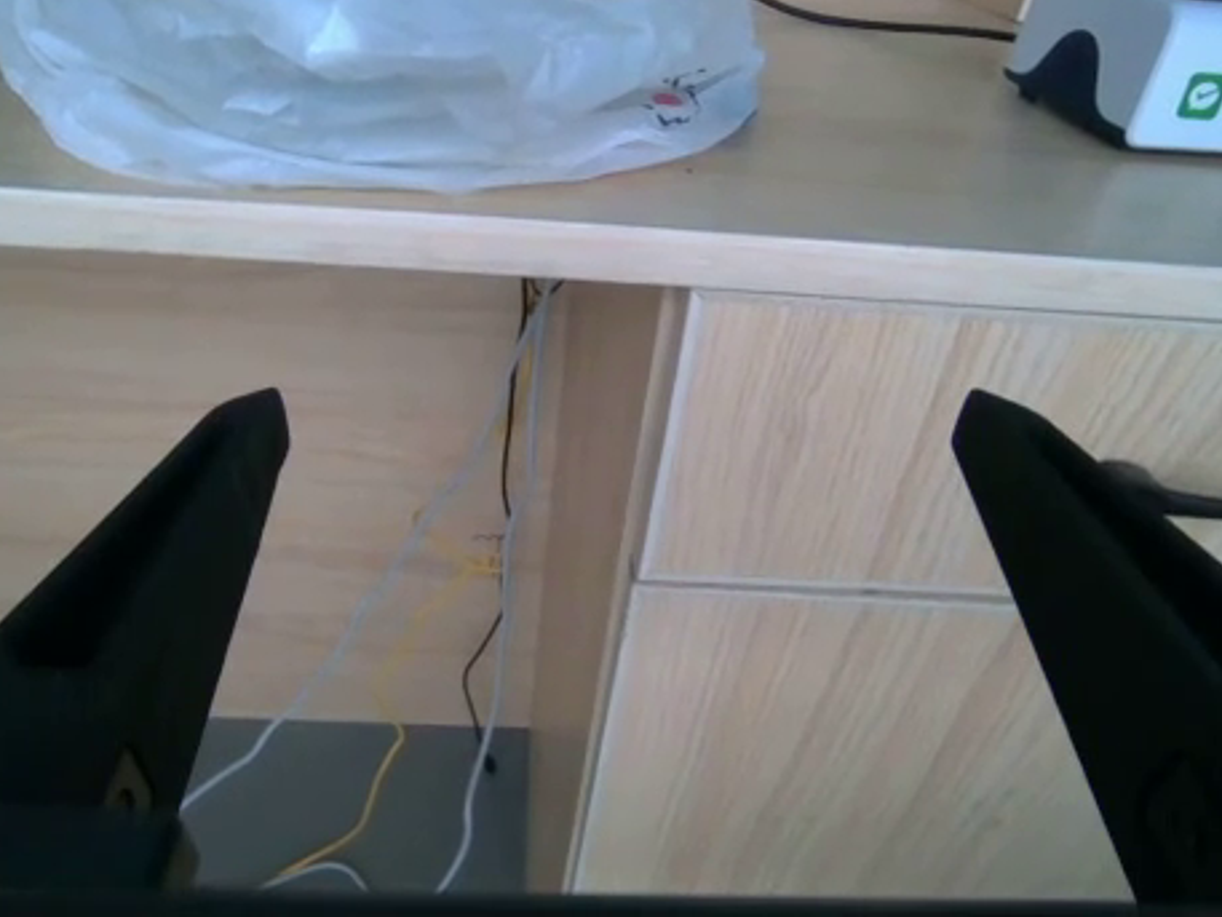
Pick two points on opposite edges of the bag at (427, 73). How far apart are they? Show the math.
True size ≈ 25.3 cm
Edge pixels: (4, 73), (758, 73)
Size in the image = 758 - 4 = 754 px
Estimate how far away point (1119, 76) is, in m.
0.344
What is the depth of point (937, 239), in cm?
28.0
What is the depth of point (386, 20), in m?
0.241
